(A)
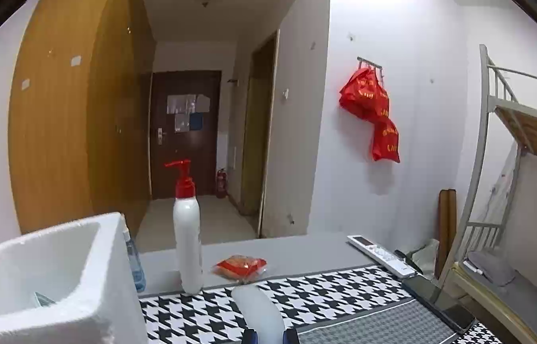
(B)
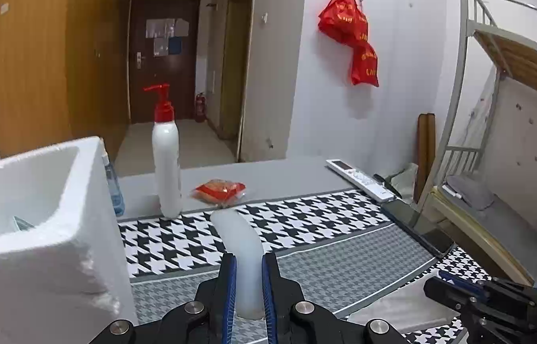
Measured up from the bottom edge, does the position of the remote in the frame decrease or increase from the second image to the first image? decrease
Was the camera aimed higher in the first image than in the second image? yes
